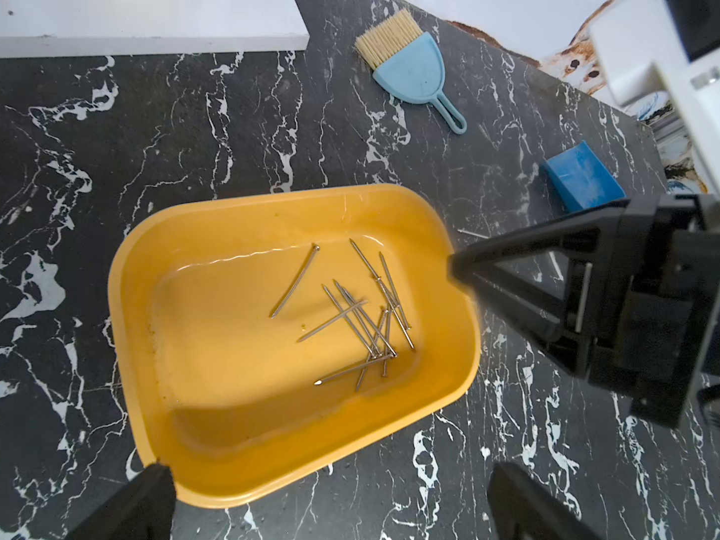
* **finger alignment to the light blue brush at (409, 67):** Right 9.1 cm; up 13.2 cm
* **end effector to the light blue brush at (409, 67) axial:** 40.6 cm
